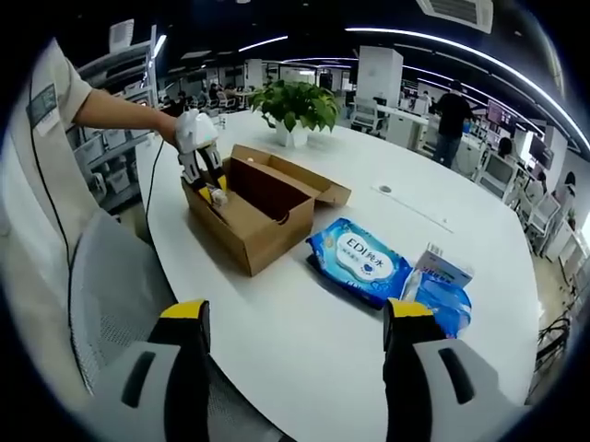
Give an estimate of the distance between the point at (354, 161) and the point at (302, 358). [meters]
approximately 0.68 meters
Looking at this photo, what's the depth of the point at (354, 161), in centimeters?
approximately 71 centimeters
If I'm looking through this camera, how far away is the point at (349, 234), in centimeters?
approximately 35 centimeters
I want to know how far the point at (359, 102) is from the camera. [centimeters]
approximately 283 centimeters
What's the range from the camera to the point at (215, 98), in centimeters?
approximately 484 centimeters
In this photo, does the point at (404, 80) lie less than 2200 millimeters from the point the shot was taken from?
no
